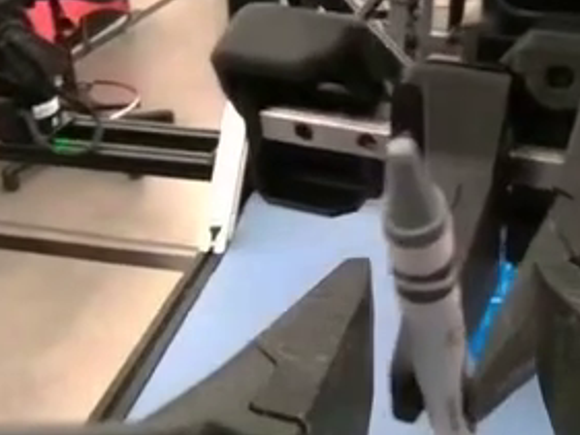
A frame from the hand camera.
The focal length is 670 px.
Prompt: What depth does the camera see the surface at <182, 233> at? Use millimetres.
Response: About 2049 mm.

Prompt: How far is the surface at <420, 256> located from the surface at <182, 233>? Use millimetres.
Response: About 1988 mm.

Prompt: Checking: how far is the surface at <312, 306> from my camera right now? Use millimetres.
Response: About 89 mm.

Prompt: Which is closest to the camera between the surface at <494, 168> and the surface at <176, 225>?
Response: The surface at <494, 168>.

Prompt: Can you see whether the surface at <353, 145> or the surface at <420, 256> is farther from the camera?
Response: The surface at <353, 145>.

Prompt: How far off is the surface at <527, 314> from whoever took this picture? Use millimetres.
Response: About 119 mm.

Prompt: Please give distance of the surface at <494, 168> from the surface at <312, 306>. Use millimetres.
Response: About 76 mm.

